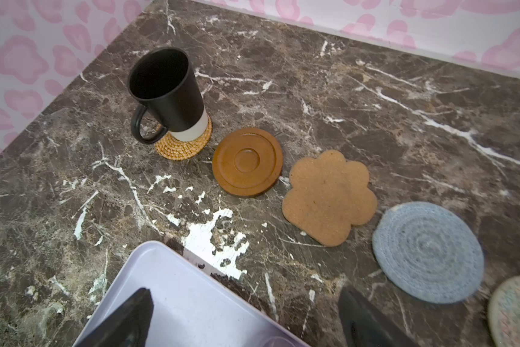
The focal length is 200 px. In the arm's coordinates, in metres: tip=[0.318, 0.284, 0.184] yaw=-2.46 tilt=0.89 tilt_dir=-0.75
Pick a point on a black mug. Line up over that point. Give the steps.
Black mug: at (180, 118)
Spot straight below the gripper: (266, 285)
Error right in the picture ≈ -0.106 m
Error up in the picture ≈ 0.202 m
Picture right, in the arm's axes = (cos(yaw), sin(yaw)) = (cos(-2.46), sin(-2.46)) = (-0.777, -0.630)
Picture up, in the arm's axes = (-sin(yaw), cos(yaw)) = (0.630, -0.777)
Move = error right * picture right + error up * picture up = -0.106 * (-0.777, -0.630) + 0.202 * (0.630, -0.777) = (0.210, -0.090) m
Target = tip + move = (0.318, 0.284) + (0.210, -0.090) = (0.528, 0.194) m
Distance to move = sqrt(0.210^2 + (-0.090)^2) = 0.228 m
Lined up before moving (within 0.02 m)? 0.228 >= 0.02, so no
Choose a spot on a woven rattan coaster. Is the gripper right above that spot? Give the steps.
Woven rattan coaster: at (174, 149)
Spot straight below the gripper: (266, 285)
Error right in the picture ≈ -0.145 m
Error up in the picture ≈ 0.196 m
Picture right, in the arm's axes = (cos(yaw), sin(yaw)) = (cos(-2.46), sin(-2.46)) = (-0.777, -0.630)
Picture up, in the arm's axes = (-sin(yaw), cos(yaw)) = (0.630, -0.777)
Move = error right * picture right + error up * picture up = -0.145 * (-0.777, -0.630) + 0.196 * (0.630, -0.777) = (0.236, -0.061) m
Target = tip + move = (0.318, 0.284) + (0.236, -0.061) = (0.554, 0.223) m
Distance to move = sqrt(0.236^2 + (-0.061)^2) = 0.244 m
Lined up (within 0.02 m)? 0.244 >= 0.02, so no
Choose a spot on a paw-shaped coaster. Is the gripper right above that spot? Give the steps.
Paw-shaped coaster: at (329, 201)
Spot straight below the gripper: (266, 285)
Error right in the picture ≈ 0.090 m
Error up in the picture ≈ 0.095 m
Picture right, in the arm's axes = (cos(yaw), sin(yaw)) = (cos(-2.46), sin(-2.46)) = (-0.777, -0.630)
Picture up, in the arm's axes = (-sin(yaw), cos(yaw)) = (0.630, -0.777)
Move = error right * picture right + error up * picture up = 0.090 * (-0.777, -0.630) + 0.095 * (0.630, -0.777) = (-0.010, -0.131) m
Target = tip + move = (0.318, 0.284) + (-0.010, -0.131) = (0.308, 0.153) m
Distance to move = sqrt((-0.010)^2 + (-0.131)^2) = 0.131 m
Lined up (within 0.02 m)? 0.131 >= 0.02, so no
